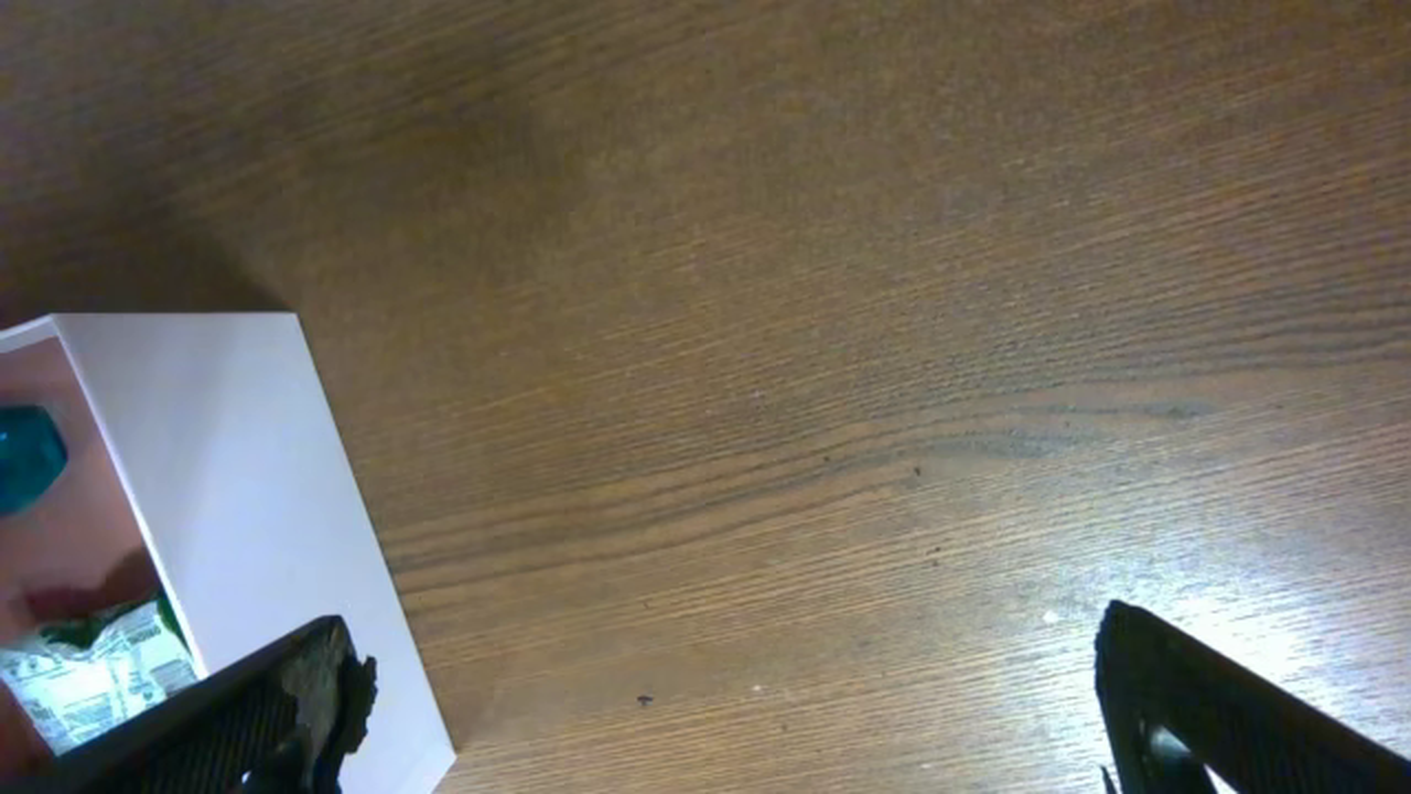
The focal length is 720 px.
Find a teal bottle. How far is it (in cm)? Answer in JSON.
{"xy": [47, 451], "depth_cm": 28.2}
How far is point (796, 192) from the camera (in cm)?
24.8
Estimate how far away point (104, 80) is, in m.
0.272
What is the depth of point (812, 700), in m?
0.269
